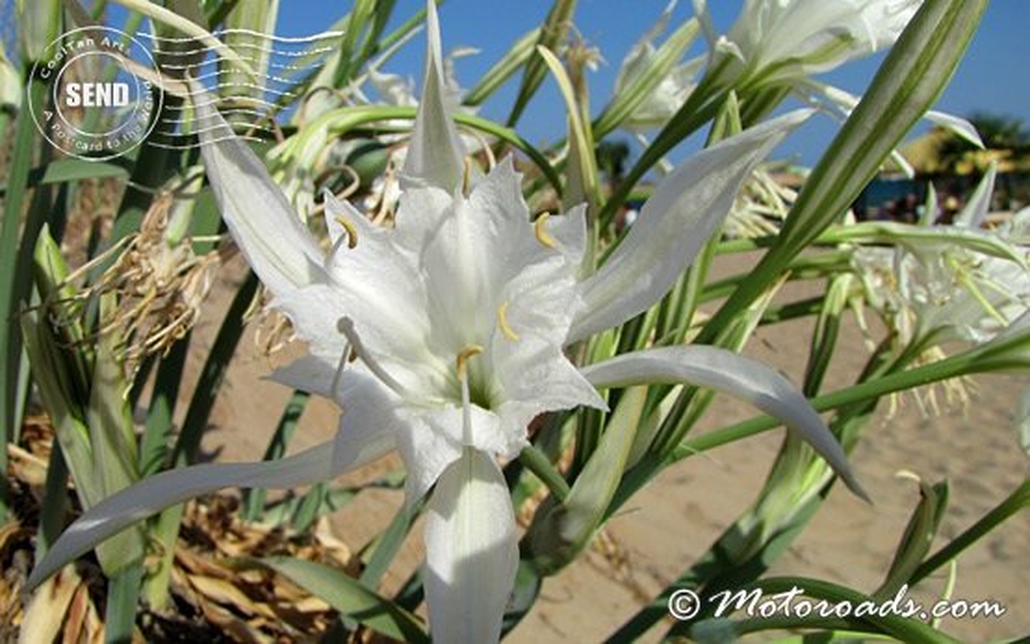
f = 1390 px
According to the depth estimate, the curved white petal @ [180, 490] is 0.235 m from the camera.
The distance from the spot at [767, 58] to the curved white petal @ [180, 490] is 0.161 m.
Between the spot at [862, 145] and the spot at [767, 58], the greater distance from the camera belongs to the spot at [767, 58].
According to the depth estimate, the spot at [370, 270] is 0.252 m from the camera.
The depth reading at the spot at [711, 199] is 0.234 m.
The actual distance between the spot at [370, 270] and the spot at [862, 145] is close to 0.093 m.
